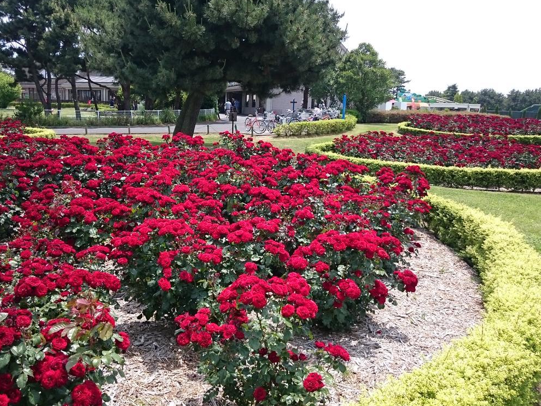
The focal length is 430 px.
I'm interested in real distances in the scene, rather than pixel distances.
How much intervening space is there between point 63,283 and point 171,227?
1.16 metres

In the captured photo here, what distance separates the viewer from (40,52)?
31.7 meters

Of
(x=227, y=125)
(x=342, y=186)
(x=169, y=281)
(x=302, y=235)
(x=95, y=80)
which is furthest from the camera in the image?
(x=95, y=80)

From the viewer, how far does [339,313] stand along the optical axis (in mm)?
4050

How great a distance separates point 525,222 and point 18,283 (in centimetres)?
919

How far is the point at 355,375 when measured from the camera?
3.79 metres

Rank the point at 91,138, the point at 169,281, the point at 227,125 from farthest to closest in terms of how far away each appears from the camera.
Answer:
the point at 227,125, the point at 91,138, the point at 169,281

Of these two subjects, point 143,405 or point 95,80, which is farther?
point 95,80

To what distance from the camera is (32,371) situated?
2.16 metres

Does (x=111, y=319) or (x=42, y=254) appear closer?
(x=111, y=319)

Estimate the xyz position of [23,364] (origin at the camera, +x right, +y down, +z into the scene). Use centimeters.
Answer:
(-127, 83, 216)

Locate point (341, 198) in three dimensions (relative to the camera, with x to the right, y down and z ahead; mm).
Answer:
(868, -50, 5412)

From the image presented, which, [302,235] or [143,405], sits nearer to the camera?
[143,405]

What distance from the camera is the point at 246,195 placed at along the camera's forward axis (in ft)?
19.5

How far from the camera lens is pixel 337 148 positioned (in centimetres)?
1436

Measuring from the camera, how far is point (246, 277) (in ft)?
9.53

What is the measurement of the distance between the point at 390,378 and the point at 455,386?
0.41 meters

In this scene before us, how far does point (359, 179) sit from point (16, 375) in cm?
648

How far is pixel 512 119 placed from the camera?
31.0 metres

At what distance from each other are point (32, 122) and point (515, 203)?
84.4ft

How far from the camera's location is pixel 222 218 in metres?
4.58

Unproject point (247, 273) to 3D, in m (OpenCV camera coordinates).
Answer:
(-0.17, 0.52, 3.20)

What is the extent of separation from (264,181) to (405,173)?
109 inches
